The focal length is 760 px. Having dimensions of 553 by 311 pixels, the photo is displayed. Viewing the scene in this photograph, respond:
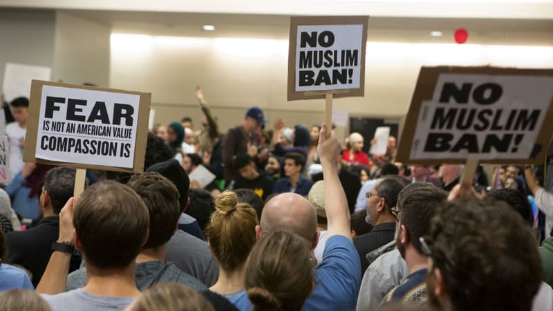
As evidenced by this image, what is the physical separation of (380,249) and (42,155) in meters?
1.80

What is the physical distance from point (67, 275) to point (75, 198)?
1.06 ft

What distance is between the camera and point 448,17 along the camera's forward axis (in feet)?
42.2

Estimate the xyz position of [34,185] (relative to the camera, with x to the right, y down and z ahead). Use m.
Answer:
(-2.28, 0.28, 7.12)

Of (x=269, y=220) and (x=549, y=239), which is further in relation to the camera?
(x=549, y=239)

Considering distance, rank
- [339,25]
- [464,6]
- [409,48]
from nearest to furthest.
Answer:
[339,25] → [464,6] → [409,48]

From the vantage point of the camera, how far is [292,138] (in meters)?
13.3

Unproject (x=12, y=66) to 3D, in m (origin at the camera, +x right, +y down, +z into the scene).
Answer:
(-4.14, -1.40, 11.88)

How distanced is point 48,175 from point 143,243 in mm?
1816

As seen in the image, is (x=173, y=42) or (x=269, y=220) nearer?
(x=269, y=220)

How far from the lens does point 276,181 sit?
888 cm

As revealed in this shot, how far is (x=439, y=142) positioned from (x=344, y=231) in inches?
25.9

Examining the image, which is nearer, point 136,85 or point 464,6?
point 464,6

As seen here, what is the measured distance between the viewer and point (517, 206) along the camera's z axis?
186 inches

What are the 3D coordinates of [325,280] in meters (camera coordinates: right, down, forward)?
(0.18, 0.45, 2.72)

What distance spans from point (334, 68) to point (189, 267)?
122cm

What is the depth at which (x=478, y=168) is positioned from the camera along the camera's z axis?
400 inches

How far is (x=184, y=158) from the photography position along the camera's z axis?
9297 mm

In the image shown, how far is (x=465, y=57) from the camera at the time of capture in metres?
16.6

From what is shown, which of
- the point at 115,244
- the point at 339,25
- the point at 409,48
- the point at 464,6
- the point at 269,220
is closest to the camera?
the point at 115,244

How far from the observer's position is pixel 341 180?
310 inches

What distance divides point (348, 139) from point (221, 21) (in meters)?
3.59

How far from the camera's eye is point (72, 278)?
3139 millimetres
